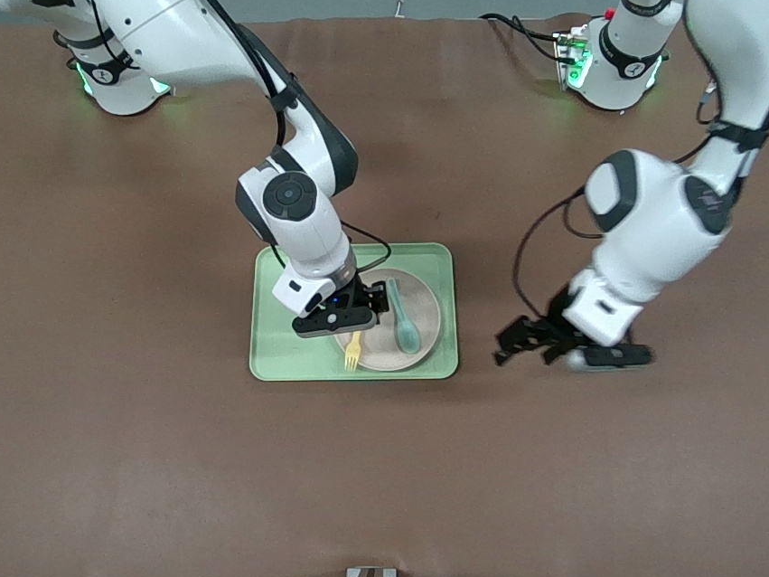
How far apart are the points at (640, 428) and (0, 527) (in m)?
1.111
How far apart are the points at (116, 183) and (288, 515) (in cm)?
76.2
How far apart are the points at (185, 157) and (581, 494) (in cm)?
100.7
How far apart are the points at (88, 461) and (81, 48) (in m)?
0.767
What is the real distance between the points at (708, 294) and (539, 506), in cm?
52.6
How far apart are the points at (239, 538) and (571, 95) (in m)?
1.112
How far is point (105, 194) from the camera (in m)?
1.236
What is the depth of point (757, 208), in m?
1.196
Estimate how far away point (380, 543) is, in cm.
98.6
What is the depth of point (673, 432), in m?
1.044
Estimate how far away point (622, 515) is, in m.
0.995
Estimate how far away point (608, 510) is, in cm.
100.0
